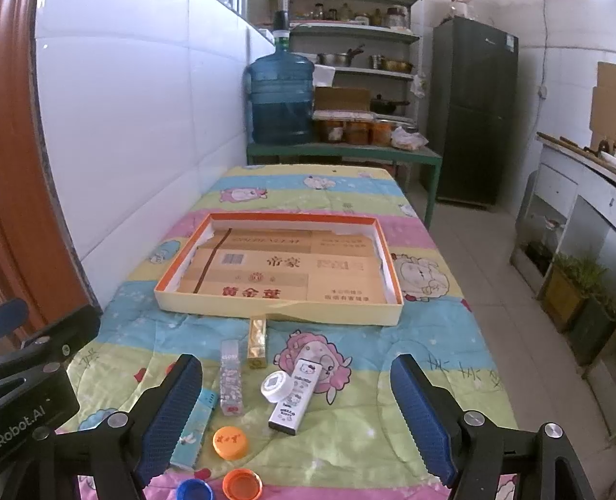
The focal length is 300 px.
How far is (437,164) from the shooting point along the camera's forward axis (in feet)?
3.71

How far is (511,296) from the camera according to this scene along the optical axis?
1.18 meters

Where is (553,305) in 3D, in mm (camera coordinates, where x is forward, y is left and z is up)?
(1011, -1135, -221)

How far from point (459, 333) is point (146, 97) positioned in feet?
2.00

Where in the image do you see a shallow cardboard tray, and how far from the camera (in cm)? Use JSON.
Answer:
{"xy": [280, 308], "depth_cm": 32.6}

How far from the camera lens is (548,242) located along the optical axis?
119.0 centimetres

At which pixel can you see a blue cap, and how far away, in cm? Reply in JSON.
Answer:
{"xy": [194, 494], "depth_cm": 16.0}

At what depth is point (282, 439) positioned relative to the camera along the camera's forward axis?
0.21 meters

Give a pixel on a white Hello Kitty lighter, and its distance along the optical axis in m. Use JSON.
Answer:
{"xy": [297, 394], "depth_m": 0.245}

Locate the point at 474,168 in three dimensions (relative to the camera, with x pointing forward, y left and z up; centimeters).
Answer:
(197.0, -127.3, 65.0)

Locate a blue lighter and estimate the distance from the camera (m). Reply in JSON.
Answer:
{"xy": [194, 436], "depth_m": 0.203}

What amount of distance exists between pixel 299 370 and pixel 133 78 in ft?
1.65

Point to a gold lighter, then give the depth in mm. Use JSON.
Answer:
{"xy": [256, 343], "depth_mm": 288}

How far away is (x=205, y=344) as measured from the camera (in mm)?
303

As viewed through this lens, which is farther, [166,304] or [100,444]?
[166,304]

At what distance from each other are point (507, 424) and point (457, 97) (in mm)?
2128

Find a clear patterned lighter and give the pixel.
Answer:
(230, 377)

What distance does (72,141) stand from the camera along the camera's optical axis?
26.9cm

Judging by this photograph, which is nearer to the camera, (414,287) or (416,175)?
(414,287)

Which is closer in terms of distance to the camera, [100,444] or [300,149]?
[100,444]

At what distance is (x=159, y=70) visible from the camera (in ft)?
1.46

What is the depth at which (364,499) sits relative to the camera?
165mm

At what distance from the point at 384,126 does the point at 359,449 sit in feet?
4.02
